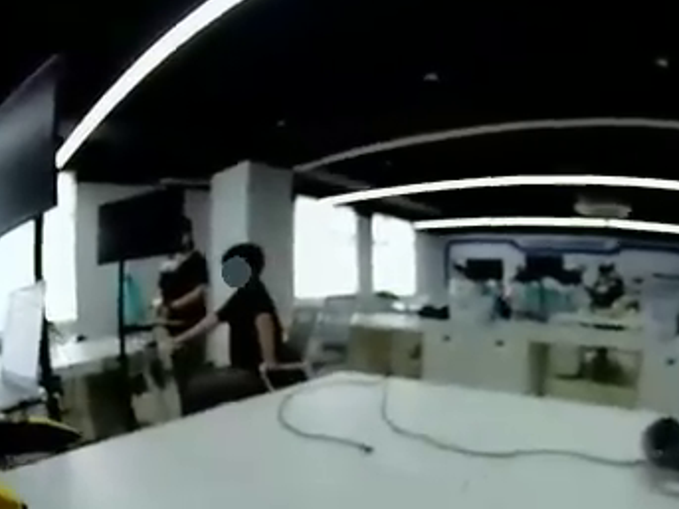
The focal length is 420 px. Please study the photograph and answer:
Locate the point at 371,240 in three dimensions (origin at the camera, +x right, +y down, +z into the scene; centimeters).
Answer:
(36.8, -16.7, 495.1)

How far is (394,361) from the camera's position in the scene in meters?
2.96

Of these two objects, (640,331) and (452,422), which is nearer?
(452,422)

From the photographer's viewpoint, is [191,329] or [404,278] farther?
[404,278]

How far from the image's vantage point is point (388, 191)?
191.47 inches

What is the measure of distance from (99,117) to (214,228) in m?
1.70

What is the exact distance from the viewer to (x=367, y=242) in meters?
4.96

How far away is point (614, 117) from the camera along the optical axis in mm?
2783

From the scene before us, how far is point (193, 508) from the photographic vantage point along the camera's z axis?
0.48m

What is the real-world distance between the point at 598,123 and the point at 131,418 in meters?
3.96

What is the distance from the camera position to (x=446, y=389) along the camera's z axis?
3.720 feet

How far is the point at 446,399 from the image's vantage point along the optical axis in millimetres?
1040

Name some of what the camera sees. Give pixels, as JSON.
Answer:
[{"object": "cable", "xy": [442, 446]}]

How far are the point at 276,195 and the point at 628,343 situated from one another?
329.1 centimetres

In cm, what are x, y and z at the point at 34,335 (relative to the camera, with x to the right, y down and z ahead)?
(-66.6, 12.2, 72.8)

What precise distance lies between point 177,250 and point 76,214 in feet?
8.34

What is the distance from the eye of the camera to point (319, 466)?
629 mm

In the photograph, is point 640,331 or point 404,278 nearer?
point 640,331
